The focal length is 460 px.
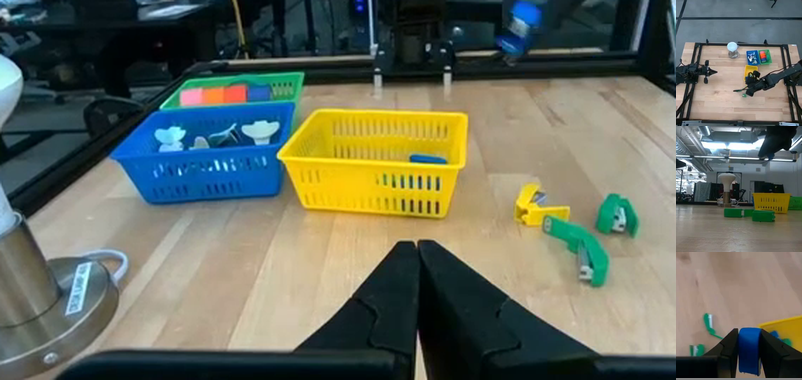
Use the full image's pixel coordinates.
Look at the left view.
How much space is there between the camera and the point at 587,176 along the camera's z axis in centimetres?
41.2

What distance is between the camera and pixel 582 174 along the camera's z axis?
1.371 feet

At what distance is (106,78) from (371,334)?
276.9 cm

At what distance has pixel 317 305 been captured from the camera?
0.304m

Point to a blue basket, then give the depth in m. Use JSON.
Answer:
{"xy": [204, 170], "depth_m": 0.414}

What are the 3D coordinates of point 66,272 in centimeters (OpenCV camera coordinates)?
(-18.6, 5.7, 32.9)

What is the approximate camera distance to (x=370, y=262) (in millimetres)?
337

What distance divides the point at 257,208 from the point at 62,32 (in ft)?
7.553

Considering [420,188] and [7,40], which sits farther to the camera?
[7,40]

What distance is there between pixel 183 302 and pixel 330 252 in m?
0.109

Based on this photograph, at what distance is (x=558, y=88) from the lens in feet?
2.085

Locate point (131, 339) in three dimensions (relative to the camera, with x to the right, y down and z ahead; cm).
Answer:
(-12.7, 9.3, 29.3)

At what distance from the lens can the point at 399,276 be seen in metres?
0.083

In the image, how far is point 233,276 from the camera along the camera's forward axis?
0.339 meters

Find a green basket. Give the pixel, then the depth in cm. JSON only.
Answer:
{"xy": [228, 93], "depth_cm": 54.8}

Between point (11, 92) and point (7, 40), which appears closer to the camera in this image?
point (11, 92)

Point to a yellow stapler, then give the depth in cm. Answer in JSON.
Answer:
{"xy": [533, 205], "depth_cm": 35.8}

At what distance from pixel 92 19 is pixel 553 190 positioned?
222.4 centimetres

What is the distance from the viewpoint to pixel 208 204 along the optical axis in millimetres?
433

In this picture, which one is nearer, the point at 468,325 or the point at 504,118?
the point at 468,325
